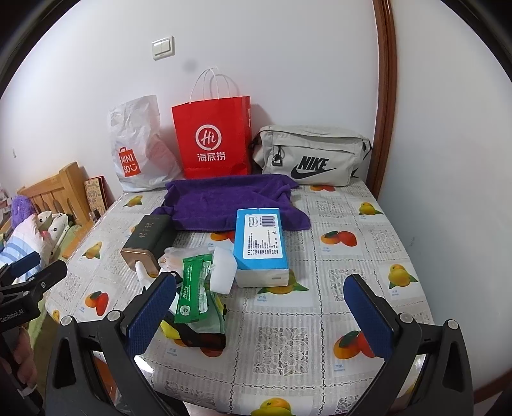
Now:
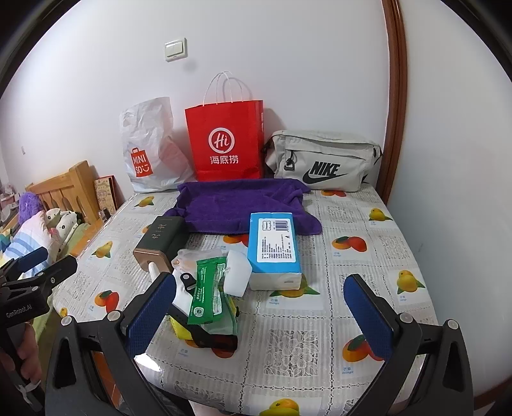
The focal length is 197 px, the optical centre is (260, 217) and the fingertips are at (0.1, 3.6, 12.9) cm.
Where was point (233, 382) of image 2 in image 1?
[223, 381]
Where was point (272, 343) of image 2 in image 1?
[260, 341]
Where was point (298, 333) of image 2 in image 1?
[287, 331]
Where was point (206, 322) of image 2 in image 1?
[193, 320]
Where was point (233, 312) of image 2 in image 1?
[220, 310]
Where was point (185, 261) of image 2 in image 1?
[171, 259]
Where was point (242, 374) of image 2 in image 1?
[231, 373]
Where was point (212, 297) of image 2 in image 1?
[197, 295]
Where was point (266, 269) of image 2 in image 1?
[252, 266]
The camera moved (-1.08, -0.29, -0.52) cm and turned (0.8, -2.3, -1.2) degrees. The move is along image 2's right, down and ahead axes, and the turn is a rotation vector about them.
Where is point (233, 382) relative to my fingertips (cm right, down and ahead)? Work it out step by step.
Match in image 1: (223, 381)
Lens distortion: too large to triangulate
Estimated depth: about 20.0 cm
Right of the camera: about -3.7 cm
Down from the camera: about 22.8 cm
From the fingertips = (right, down, depth) - fingertips = (-3.7, 22.8, 20.0) - (0.1, 3.6, 12.9) = (-3.8, 19.2, 7.1) cm
Between the fingers? no
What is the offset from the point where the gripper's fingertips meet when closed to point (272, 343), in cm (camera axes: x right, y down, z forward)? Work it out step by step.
Match in image 1: (260, 341)
Lens distortion: too large to triangulate
Estimated depth: about 25.2 cm
Right of the camera: about 1.8 cm
Down from the camera: about 18.9 cm
From the fingertips = (right, down, depth) - fingertips = (1.8, 18.9, 25.2) - (0.1, 3.6, 12.9) = (1.7, 15.3, 12.3) cm
Between the fingers? no
